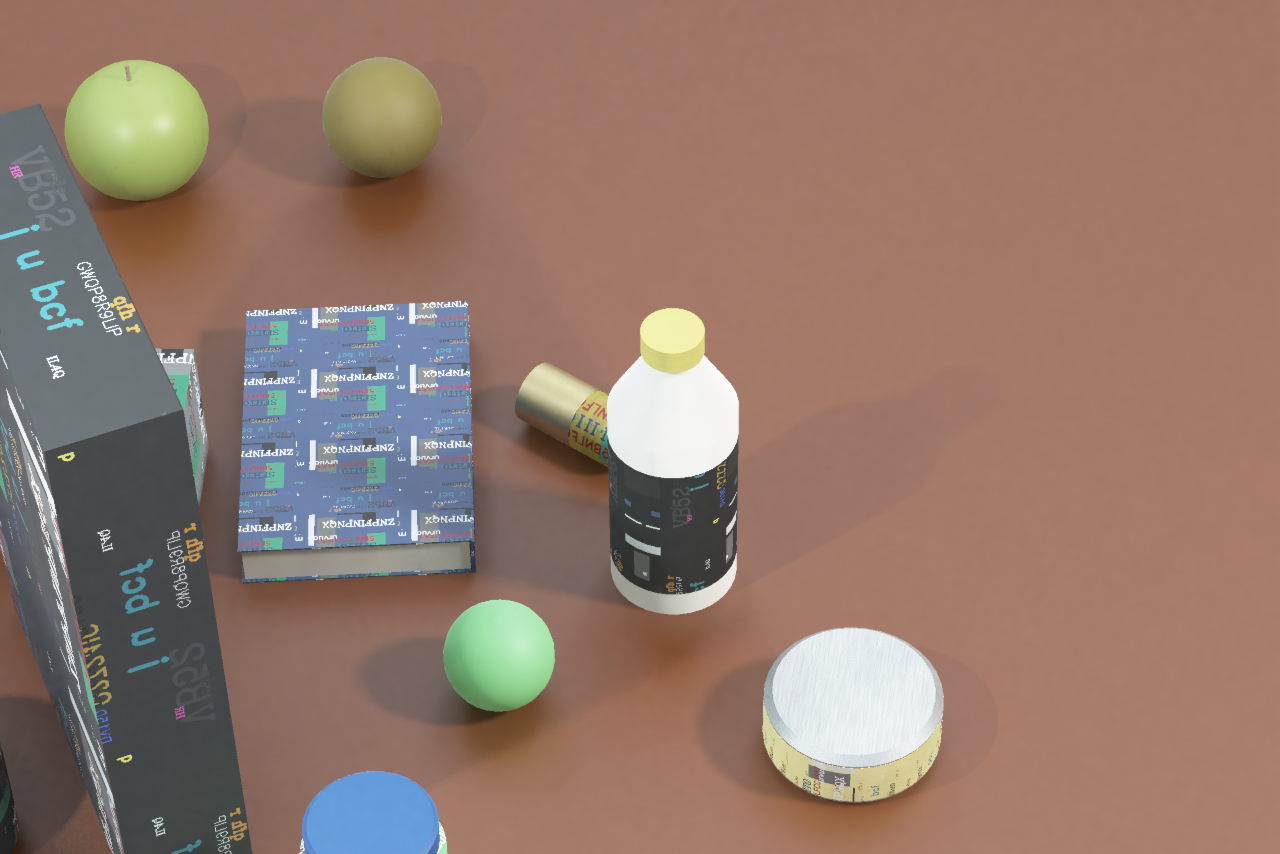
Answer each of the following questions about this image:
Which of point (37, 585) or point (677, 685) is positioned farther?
point (677, 685)

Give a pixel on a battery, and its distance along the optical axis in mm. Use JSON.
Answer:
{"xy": [565, 410], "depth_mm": 1735}

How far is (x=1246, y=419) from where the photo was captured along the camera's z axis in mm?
1766

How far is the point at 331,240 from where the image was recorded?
1868 millimetres

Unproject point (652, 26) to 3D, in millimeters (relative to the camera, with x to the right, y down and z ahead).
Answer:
(7, -235, 1992)

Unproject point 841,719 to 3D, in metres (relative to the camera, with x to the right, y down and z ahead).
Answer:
(0.094, 0.137, 1.586)

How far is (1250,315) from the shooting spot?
1.819 metres

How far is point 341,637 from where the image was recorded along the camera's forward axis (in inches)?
65.74

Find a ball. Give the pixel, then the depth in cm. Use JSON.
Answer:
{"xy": [381, 117], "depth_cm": 185.5}

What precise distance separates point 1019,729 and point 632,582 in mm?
203

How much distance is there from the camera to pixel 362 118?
1855 millimetres

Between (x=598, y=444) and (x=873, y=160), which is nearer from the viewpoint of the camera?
(x=598, y=444)

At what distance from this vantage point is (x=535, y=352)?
1.806m

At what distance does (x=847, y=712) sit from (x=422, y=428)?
28.7 centimetres

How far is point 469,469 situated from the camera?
1714 mm

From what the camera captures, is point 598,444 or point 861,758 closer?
point 861,758

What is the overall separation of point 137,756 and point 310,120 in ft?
1.836

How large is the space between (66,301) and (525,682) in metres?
0.331

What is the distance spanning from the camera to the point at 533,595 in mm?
1687
